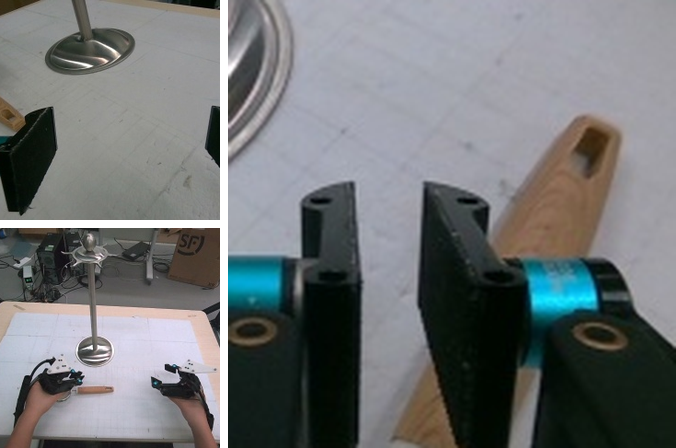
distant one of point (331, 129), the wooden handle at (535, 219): Point (331, 129).
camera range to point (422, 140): 20 centimeters.
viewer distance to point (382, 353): 16 centimeters.
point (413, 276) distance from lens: 18 centimeters.
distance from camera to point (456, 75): 22 centimeters.
